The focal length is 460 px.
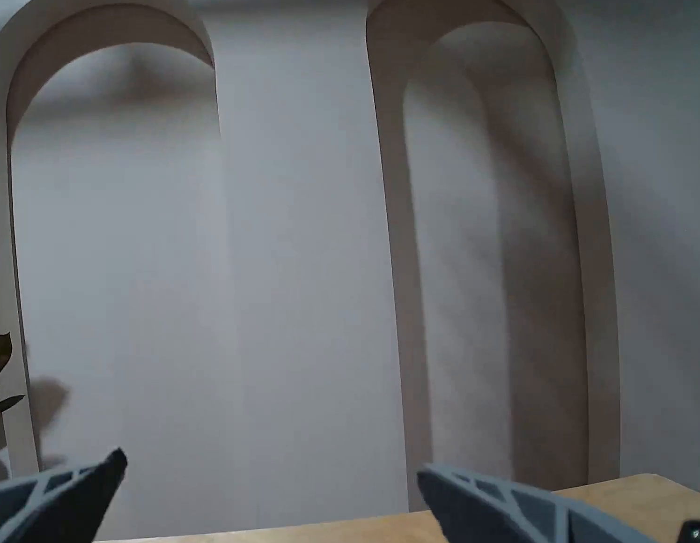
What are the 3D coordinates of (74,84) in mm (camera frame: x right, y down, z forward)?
(-981, -713, 1542)

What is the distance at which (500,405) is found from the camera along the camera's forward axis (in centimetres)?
170.5

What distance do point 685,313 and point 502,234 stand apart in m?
0.74

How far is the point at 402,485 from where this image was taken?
1.43 m

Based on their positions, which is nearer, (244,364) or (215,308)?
(244,364)

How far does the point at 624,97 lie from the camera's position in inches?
67.81

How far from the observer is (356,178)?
149.6 centimetres

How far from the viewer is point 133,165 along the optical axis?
1552mm

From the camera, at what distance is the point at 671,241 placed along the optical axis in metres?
1.68

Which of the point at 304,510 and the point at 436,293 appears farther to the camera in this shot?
the point at 436,293

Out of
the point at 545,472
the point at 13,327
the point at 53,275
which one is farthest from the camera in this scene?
the point at 545,472

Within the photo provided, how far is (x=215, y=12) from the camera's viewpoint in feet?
4.83

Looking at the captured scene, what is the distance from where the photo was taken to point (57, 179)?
1499 mm

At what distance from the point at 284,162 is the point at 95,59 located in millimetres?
851

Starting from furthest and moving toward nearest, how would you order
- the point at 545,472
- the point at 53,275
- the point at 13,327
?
the point at 545,472 → the point at 53,275 → the point at 13,327

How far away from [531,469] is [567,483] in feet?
0.57

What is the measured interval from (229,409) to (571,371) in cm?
129.8

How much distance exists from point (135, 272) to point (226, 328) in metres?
0.38

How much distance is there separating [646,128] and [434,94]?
2.615 feet

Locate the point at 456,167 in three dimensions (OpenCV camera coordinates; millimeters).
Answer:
(394, -385, 1772)

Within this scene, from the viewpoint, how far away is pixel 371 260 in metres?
1.48

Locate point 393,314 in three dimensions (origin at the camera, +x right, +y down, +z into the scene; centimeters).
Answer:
(14.3, 13.2, 147.4)

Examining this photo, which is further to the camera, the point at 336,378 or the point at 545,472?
the point at 545,472
